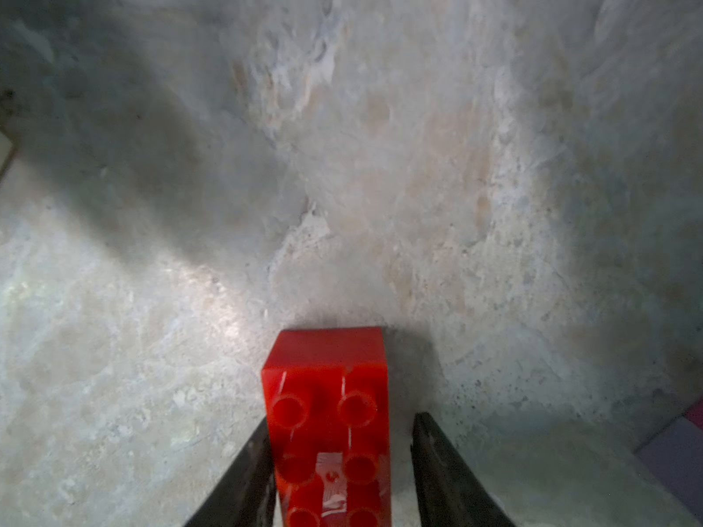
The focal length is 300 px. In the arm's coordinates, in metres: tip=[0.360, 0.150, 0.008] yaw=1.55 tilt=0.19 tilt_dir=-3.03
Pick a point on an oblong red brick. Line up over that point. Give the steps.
Oblong red brick: pixel (327, 366)
Going straight down, the gripper lands at: (342, 428)
Offset right in the picture ≈ -0.004 m
Offset up in the picture ≈ 0.032 m
Picture right, in the arm's axes = (cos(yaw), sin(yaw)) = (cos(1.55), sin(1.55)) = (0.021, 1.000)
Picture up, in the arm's axes = (-sin(yaw), cos(yaw)) = (-1.000, 0.021)
Move = offset right · picture right + offset up · picture up = -0.004 · (0.021, 1.000) + 0.032 · (-1.000, 0.021) = (-0.032, -0.003) m
Target = tip + move = (0.360, 0.150) + (-0.032, -0.003) = (0.328, 0.147) m
Distance to move = √((-0.032)² + (-0.003)²) = 0.032 m
Lined up before moving (within 0.02 m)? 0.032 ≥ 0.02, so no
